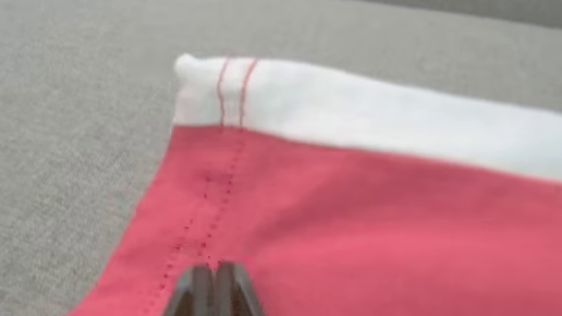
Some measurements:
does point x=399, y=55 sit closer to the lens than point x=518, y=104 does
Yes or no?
No.
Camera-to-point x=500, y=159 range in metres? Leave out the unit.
0.153
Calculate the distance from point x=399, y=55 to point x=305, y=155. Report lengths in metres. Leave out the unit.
0.094
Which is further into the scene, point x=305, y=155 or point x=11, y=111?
point x=11, y=111
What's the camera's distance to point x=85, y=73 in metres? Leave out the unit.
0.206
